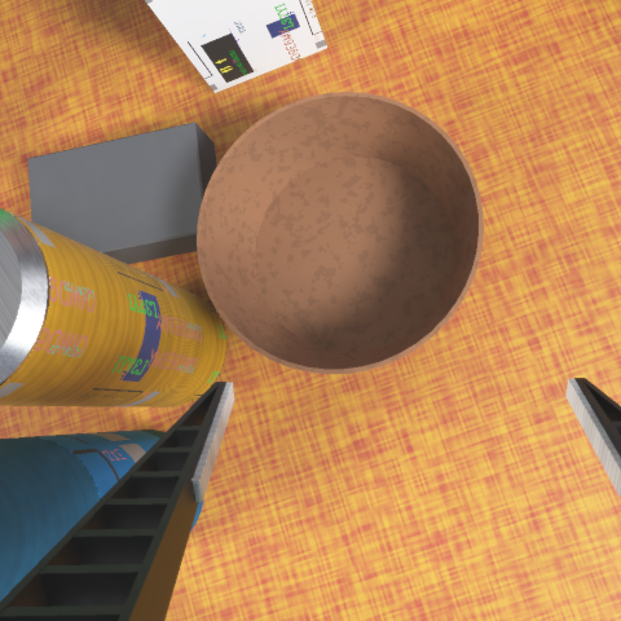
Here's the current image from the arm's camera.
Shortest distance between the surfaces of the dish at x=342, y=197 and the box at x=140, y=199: 1 cm
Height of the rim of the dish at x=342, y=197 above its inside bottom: 4 cm
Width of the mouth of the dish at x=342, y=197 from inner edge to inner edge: 11 cm
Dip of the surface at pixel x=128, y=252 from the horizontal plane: 88 degrees
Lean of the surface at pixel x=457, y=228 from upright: 20 degrees
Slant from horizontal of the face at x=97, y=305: 90 degrees
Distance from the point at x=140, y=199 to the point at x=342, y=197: 9 cm
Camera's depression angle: 74 degrees
